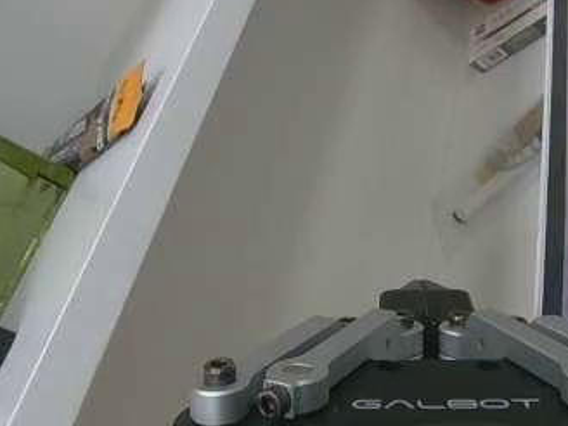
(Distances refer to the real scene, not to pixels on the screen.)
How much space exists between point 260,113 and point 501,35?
11.36 inches

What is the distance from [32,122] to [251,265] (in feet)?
0.64

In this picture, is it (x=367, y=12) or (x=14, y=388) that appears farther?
(x=367, y=12)

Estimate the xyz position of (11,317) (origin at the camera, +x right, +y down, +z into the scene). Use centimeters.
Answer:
(-11.2, 4.3, 30.8)

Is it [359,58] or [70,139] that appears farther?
[359,58]

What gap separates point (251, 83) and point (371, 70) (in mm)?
154

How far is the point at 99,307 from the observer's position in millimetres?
244

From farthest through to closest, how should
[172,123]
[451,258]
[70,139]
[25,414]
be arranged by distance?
[451,258] → [70,139] → [172,123] → [25,414]

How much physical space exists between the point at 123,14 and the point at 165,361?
27.2cm

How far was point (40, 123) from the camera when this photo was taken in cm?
50.1

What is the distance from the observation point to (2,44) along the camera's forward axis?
501mm

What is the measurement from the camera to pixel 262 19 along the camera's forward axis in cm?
63.7

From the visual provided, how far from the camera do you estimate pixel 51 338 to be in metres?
0.23

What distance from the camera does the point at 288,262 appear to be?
58.4 centimetres

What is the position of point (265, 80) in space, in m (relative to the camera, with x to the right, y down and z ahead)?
(-0.016, -0.120, 0.620)

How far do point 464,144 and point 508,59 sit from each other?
0.11 meters

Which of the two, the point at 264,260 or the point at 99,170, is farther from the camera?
the point at 264,260

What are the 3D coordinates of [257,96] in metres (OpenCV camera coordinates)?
(-0.023, -0.104, 0.611)

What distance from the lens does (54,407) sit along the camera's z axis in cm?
22.9

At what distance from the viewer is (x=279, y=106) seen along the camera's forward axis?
0.62 meters

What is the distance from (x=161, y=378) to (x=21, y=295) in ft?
0.67

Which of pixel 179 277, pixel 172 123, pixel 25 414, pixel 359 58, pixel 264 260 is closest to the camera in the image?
pixel 25 414

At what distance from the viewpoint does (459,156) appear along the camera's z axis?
703 millimetres
